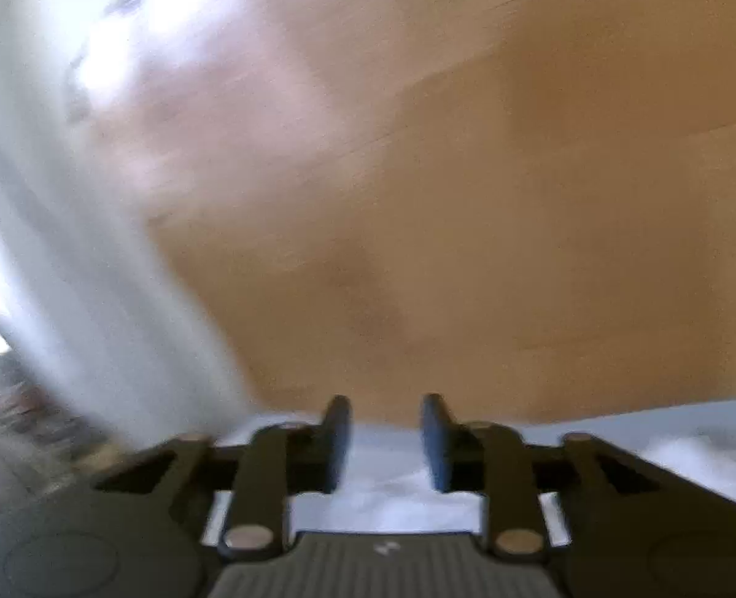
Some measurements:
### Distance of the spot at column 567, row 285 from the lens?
The spot at column 567, row 285 sits about 12.1 in away.

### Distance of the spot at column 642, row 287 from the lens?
The spot at column 642, row 287 sits about 10.9 in away.

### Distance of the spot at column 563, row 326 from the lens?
The spot at column 563, row 326 sits about 12.8 in away.

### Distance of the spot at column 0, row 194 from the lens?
The spot at column 0, row 194 sits about 21.6 in away.

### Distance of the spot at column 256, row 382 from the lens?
The spot at column 256, row 382 sits about 22.3 in away.

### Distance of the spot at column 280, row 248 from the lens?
The spot at column 280, row 248 sits about 16.3 in away.

